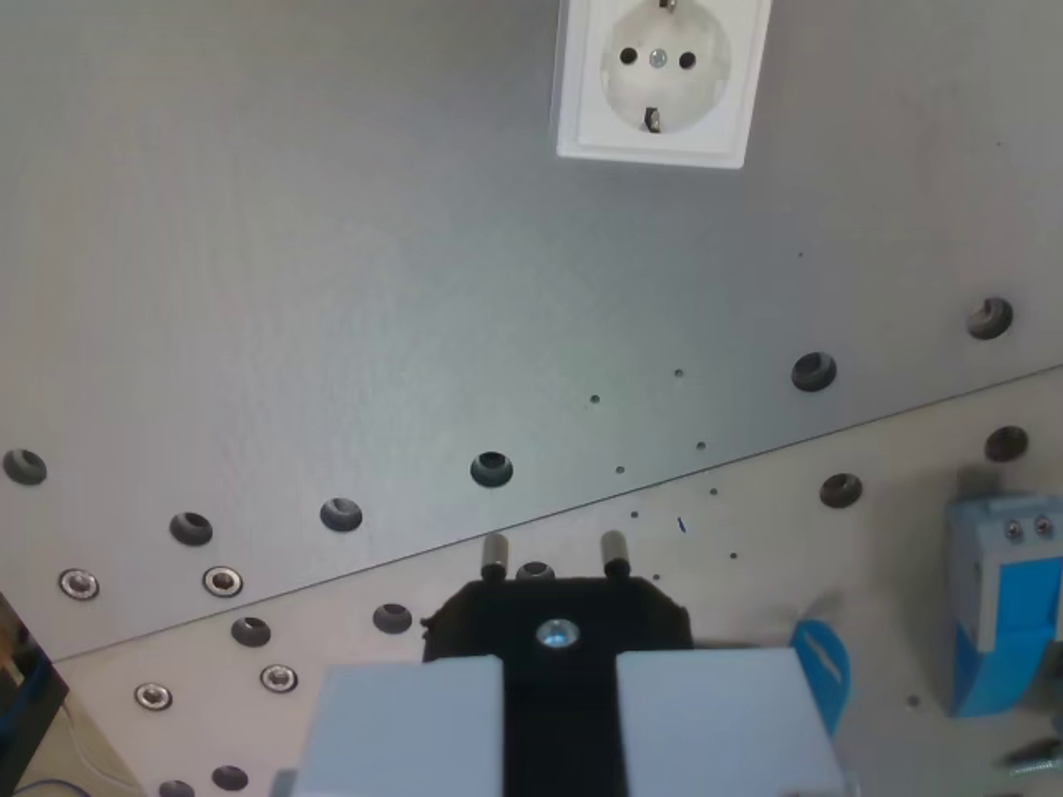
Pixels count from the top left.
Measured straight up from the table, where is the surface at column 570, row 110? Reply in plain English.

Measured up from the table, the surface at column 570, row 110 is at 48mm.

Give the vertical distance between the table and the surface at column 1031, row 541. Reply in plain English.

Relative to the table, the height of the surface at column 1031, row 541 is 38mm.

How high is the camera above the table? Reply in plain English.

The camera is 374mm above the table.

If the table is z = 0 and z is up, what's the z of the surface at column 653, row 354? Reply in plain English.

Relative to the table, the height of the surface at column 653, row 354 is 0mm.

